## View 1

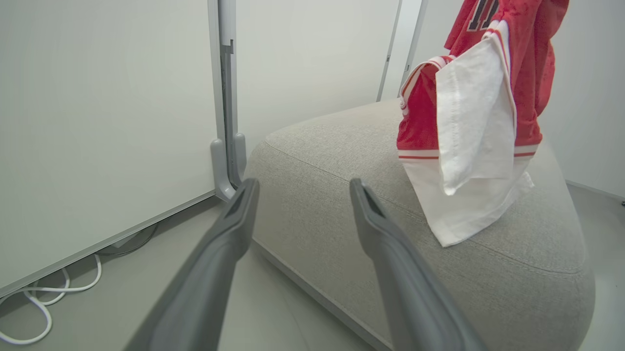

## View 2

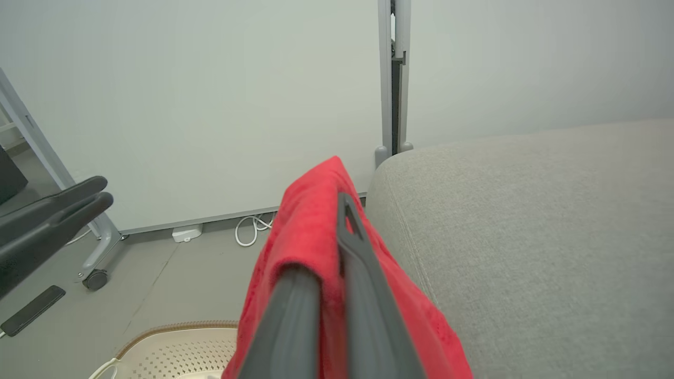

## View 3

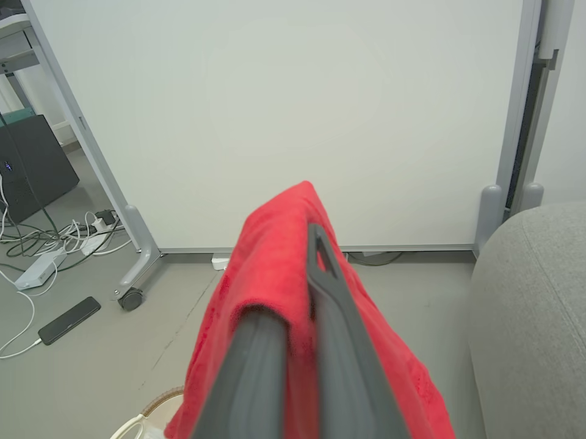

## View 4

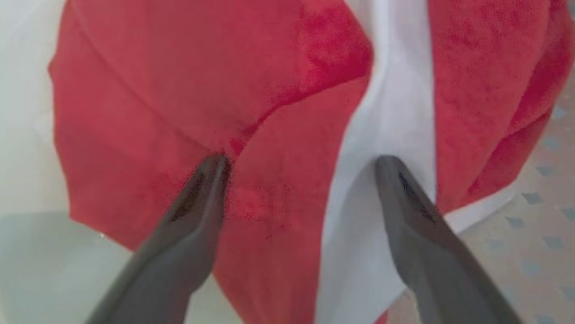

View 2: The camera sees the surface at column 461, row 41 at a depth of 641 millimetres.
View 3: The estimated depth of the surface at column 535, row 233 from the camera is 342 millimetres.
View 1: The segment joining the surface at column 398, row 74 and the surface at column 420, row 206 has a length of 1323 millimetres.
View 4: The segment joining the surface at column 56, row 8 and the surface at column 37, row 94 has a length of 31 millimetres.
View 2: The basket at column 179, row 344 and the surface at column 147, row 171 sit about 521 millimetres from each other.
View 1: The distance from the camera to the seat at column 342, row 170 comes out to 369 millimetres.
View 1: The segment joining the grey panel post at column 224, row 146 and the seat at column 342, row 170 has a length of 460 millimetres.
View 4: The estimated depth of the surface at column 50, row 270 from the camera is 156 millimetres.
